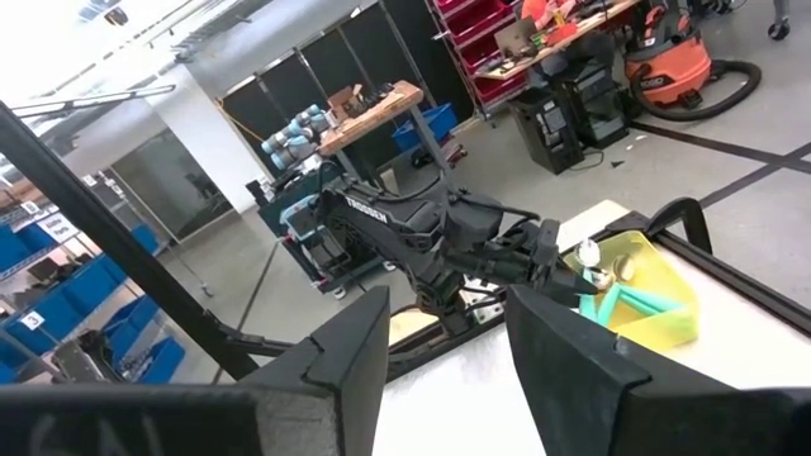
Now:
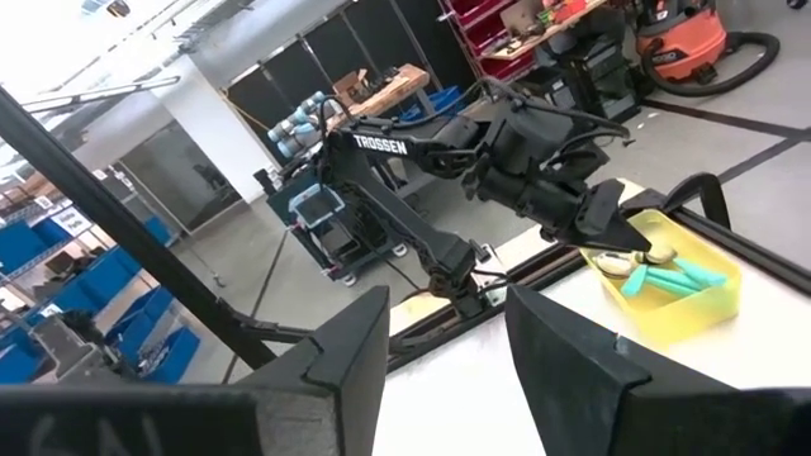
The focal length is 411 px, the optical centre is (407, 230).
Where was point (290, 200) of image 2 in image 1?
[282, 212]
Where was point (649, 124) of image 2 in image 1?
[637, 146]
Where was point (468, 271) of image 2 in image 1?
[455, 289]
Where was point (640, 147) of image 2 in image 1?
[628, 169]
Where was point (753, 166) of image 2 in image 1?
[736, 190]
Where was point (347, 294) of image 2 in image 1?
[337, 306]
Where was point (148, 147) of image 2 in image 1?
[140, 154]
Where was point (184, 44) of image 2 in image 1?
[181, 54]
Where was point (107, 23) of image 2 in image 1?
[103, 30]
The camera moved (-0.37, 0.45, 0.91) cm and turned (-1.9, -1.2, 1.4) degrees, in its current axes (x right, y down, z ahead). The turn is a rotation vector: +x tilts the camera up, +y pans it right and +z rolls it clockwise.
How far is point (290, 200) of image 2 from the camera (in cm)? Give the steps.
Same point in image 1: (282, 212)
Lens distortion: small
Without the rotation = (282, 212) rotated by (1.9, 1.2, -1.4) degrees = (291, 201)
Parallax in x = 291 − 290 = 1 px, too small to triangulate
Depth ≈ 274.9 cm
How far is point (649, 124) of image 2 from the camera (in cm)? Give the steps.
Same point in image 1: (637, 146)
Lens distortion: small
Without the rotation = (637, 146) rotated by (1.9, 1.2, -1.4) degrees = (648, 125)
Parallax in x = 648 − 649 = -1 px, too small to triangulate
Depth ≈ 261.4 cm
